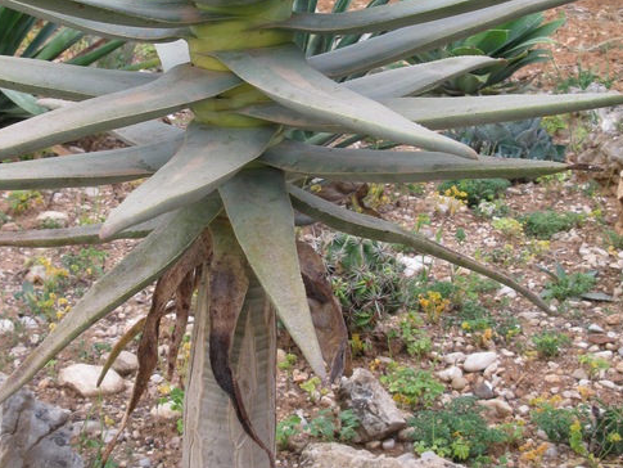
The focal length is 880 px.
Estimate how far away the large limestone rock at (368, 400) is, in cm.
239.1
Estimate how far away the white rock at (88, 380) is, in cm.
253.9
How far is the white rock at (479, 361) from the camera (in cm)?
276.8
